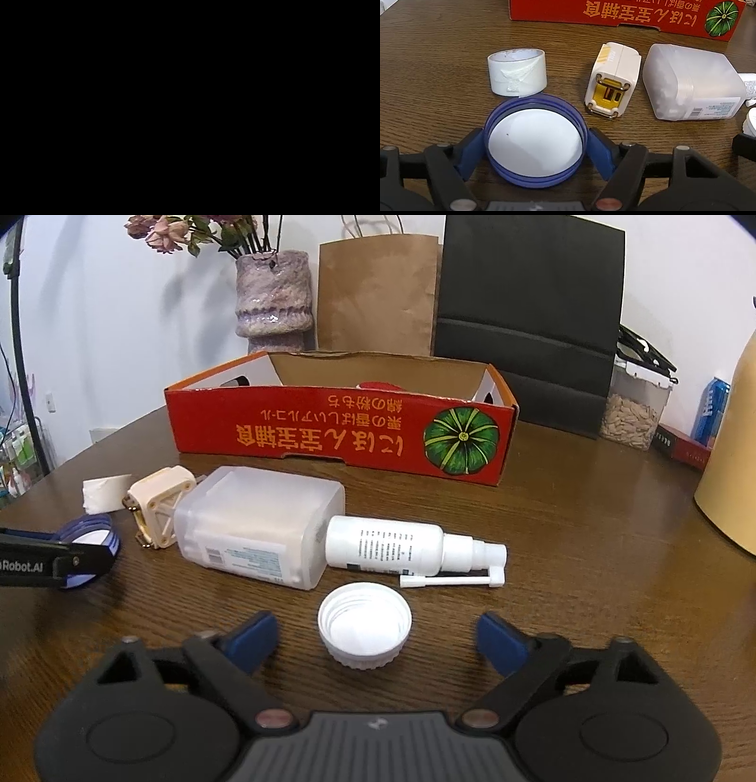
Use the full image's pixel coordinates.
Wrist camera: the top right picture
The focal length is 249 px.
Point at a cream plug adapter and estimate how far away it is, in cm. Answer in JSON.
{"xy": [612, 79], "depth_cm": 16.3}
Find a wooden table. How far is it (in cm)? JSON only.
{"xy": [411, 56], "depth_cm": 23.6}
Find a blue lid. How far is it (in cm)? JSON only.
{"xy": [534, 143], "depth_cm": 14.9}
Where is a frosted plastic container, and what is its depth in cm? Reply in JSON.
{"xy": [691, 82], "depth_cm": 16.0}
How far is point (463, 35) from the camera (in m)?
0.268
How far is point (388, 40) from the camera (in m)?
0.261
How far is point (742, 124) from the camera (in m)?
0.174
